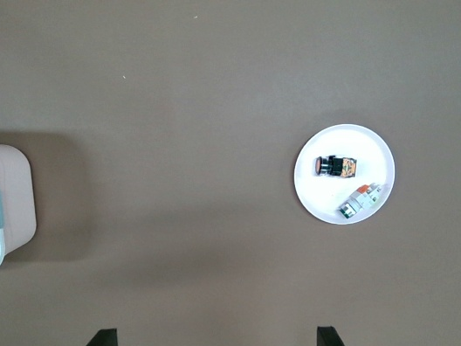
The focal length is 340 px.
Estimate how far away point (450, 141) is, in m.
0.623
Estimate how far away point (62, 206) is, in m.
0.667
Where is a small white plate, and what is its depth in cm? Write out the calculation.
Pixel: (321, 194)
Opposite edges: (294, 174), (394, 174)
Size in pixels = 394 - 294 = 100 px
Real size ~ 18.5 cm
Depth = focal length * real size / size in pixels = 340 * 18.5 / 100 = 62.9 cm
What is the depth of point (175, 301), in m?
0.698
